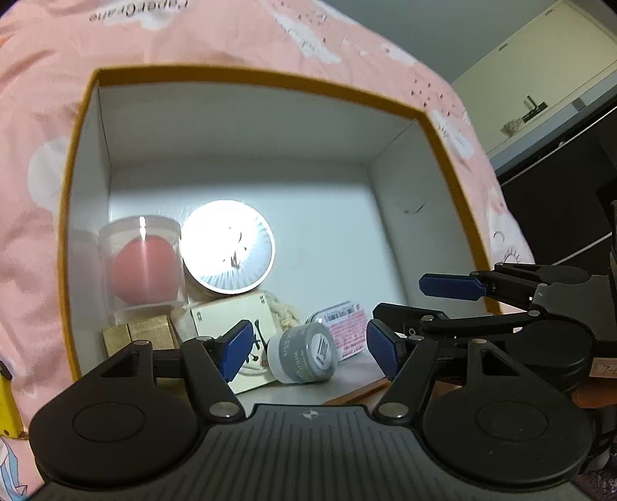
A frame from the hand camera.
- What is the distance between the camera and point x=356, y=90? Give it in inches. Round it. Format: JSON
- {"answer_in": 8}
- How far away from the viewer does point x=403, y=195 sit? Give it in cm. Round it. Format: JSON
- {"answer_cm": 30}
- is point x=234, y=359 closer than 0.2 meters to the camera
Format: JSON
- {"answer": true}
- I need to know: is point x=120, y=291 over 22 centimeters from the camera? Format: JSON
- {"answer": false}
